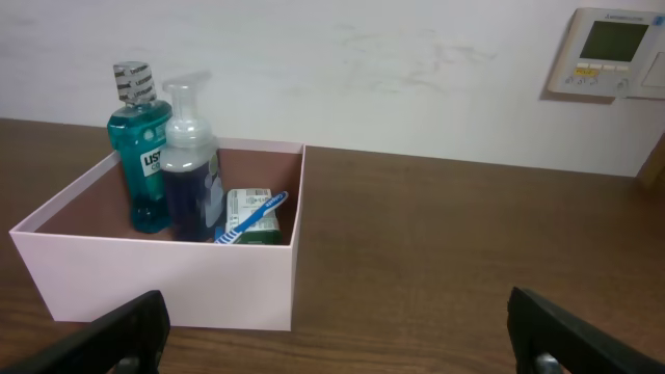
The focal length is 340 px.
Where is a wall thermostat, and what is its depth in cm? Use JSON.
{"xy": [610, 62], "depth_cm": 52.2}
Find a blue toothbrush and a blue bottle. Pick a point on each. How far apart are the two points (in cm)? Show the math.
Blue toothbrush: pixel (273, 204), depth: about 38.6 cm
Blue bottle: pixel (137, 123), depth: about 31.6 cm
Gap in the image plane: about 14.2 cm
Depth gap = 38.6 - 31.6 = 7.0 cm
Distance = sqrt(gap in the image plane^2 + depth gap^2) = sqrt(14.2^2 + 7.0^2) = 15.8 cm
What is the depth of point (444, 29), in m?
0.52
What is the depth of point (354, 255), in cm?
37.3
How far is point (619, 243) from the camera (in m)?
0.44
